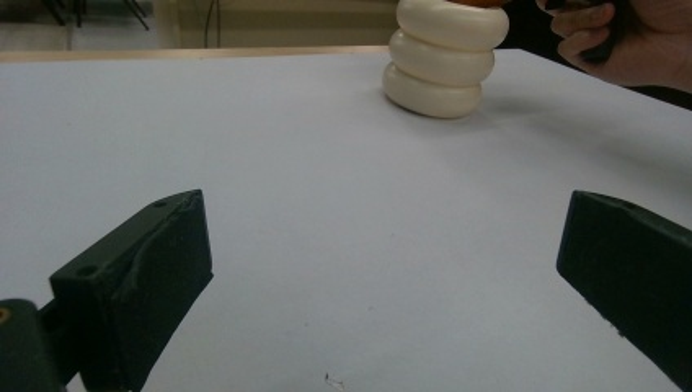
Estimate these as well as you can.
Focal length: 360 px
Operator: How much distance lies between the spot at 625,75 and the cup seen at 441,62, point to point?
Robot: 16.5cm
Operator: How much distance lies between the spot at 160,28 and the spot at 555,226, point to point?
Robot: 183.3cm
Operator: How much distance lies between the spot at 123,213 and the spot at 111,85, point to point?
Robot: 17.7cm
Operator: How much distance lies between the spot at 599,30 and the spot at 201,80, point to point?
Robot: 36.2cm
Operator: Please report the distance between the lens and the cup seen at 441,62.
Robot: 31.3cm
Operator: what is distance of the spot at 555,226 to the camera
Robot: 23.5cm
